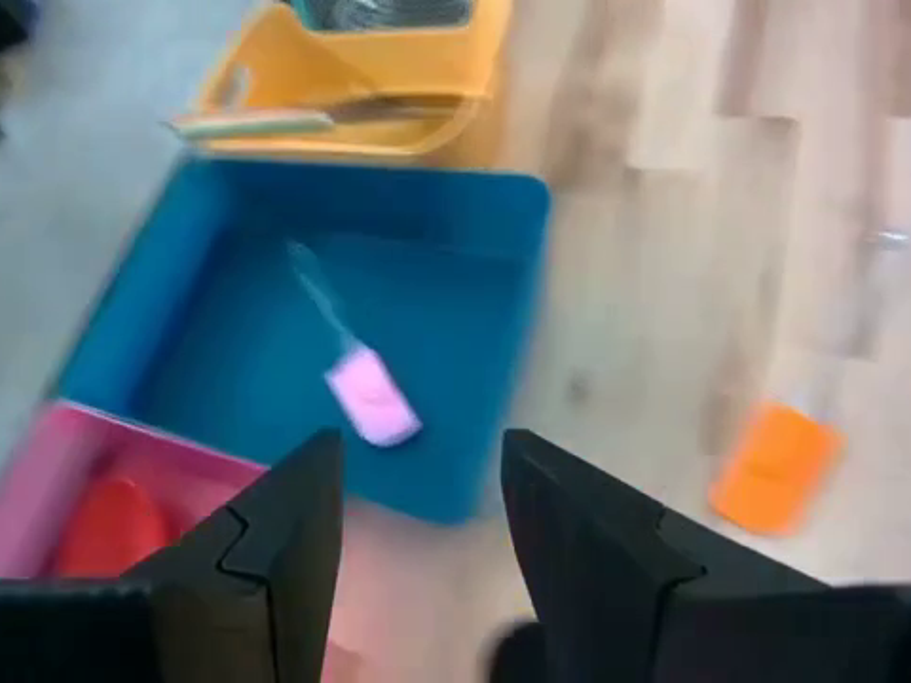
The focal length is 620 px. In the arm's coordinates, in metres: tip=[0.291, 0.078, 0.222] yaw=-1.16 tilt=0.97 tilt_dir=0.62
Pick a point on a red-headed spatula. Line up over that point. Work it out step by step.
Red-headed spatula: pixel (107, 522)
Where the gripper would land: (529, 640)
Offset right in the image ≈ -0.234 m
Offset up in the image ≈ 0.071 m
Image right, in the arm's axes = (cos(yaw), sin(yaw)) = (cos(-1.16), sin(-1.16)) = (0.399, -0.917)
Image up, in the arm's axes = (-sin(yaw), cos(yaw)) = (0.917, 0.399)
Move = offset right × image right + offset up × image up = -0.234 × (0.399, -0.917) + 0.071 × (0.917, 0.399) = (-0.028, 0.243) m
New position = tip + move = (0.291, 0.078) + (-0.028, 0.243) = (0.263, 0.321) m
Distance to move = √((-0.028)² + 0.243²) = 0.245 m
Lined up before the move (within 0.02 m)? 0.245 ≥ 0.02, so no
